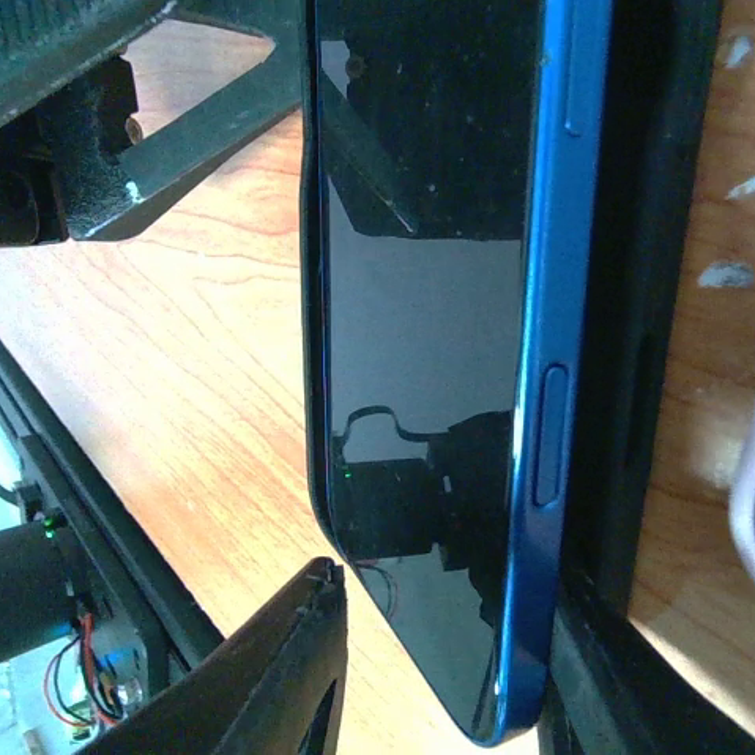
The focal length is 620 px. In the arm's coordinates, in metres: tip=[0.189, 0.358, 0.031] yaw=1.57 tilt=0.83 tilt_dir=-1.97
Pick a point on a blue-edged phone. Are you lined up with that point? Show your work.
Blue-edged phone: at (454, 109)
Going straight down, the gripper lands at: (447, 583)
Gap right in the image ~ 0.004 m
Gap up in the image ~ 0.068 m
Image right, in the arm's axes = (cos(yaw), sin(yaw)) = (cos(1.57), sin(1.57)) = (0.001, 1.000)
Image up, in the arm's axes = (-sin(yaw), cos(yaw)) = (-1.000, 0.001)
Move = gap right * image right + gap up * image up = 0.004 * (0.001, 1.000) + 0.068 * (-1.000, 0.001) = (-0.068, 0.004) m
New position = tip + move = (0.189, 0.358) + (-0.068, 0.004) = (0.121, 0.362) m
Length of the move = sqrt((-0.068)**2 + 0.004**2) = 0.068 m
Lined up (within 0.02 m)? 0.068 >= 0.02, so no
